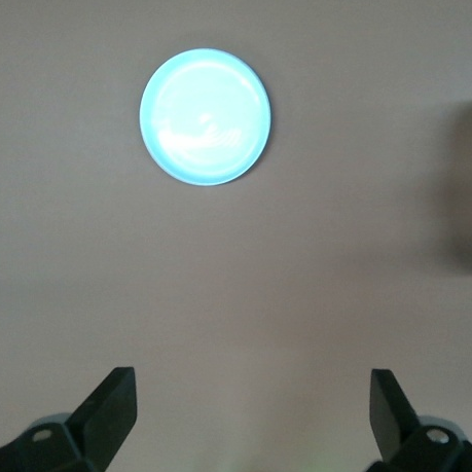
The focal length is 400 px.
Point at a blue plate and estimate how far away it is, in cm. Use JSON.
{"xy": [205, 108], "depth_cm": 57.0}
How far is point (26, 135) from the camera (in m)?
0.596
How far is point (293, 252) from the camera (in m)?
0.612
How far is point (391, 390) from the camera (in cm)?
12.9
